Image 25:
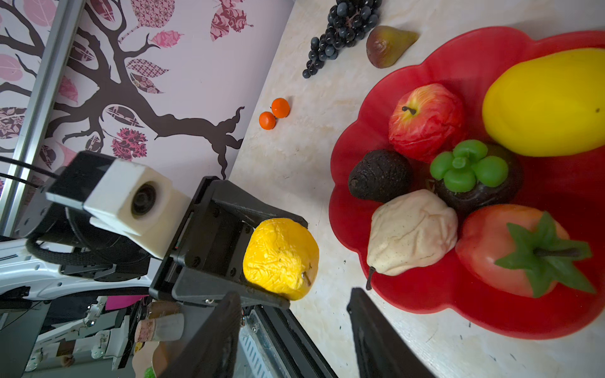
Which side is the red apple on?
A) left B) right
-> B
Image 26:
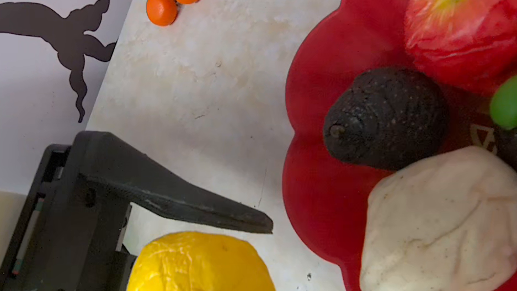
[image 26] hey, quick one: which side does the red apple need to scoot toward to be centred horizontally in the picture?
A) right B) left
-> B
